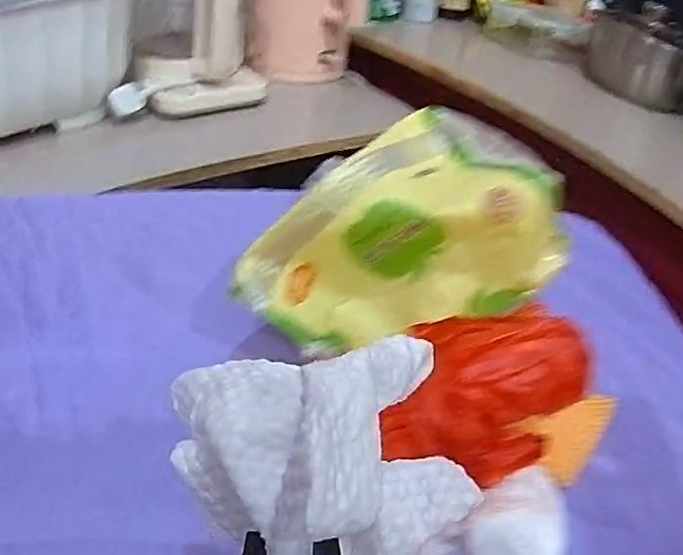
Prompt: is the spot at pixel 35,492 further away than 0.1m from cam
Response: Yes.

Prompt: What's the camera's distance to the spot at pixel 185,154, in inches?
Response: Roughly 23.0in from the viewpoint.

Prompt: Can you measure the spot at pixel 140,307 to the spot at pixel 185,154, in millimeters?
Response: ~279mm

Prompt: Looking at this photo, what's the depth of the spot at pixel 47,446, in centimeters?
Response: Roughly 26.0cm from the viewpoint.

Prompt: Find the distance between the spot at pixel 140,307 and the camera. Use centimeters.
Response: I'd estimate 34.7cm.

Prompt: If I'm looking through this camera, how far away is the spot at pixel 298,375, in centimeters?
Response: Its depth is about 13.5cm.

